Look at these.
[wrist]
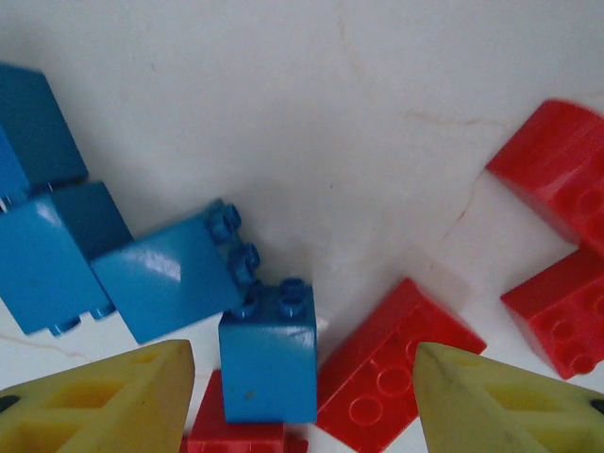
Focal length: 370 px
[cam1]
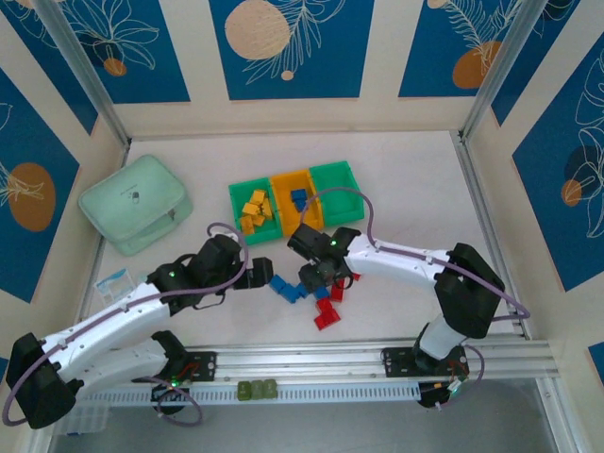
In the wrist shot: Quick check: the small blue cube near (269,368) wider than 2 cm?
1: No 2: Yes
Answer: 2: Yes
